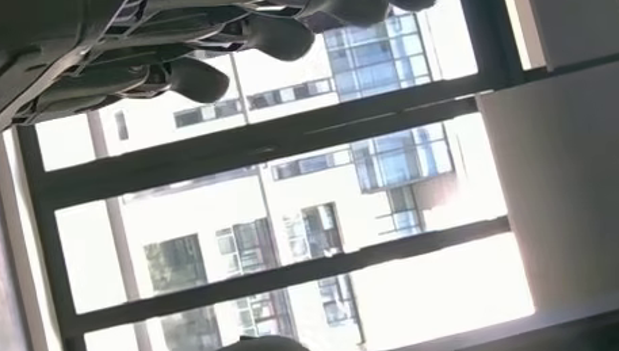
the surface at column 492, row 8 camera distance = 2.14 m
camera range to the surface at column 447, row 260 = 2.13 m
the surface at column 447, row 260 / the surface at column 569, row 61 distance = 0.81 m
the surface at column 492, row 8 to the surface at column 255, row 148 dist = 0.98 m
